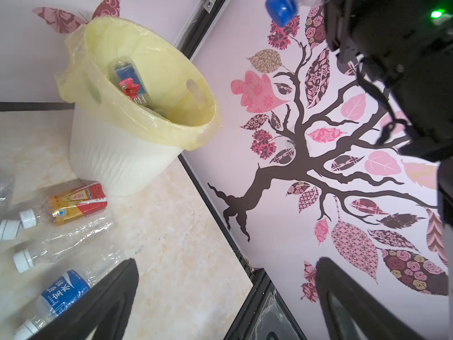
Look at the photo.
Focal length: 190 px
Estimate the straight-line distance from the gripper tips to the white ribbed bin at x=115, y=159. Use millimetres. About 359 mm.
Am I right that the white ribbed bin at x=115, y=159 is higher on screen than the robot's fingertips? Yes.
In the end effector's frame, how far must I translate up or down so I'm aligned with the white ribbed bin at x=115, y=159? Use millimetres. 76 mm down.
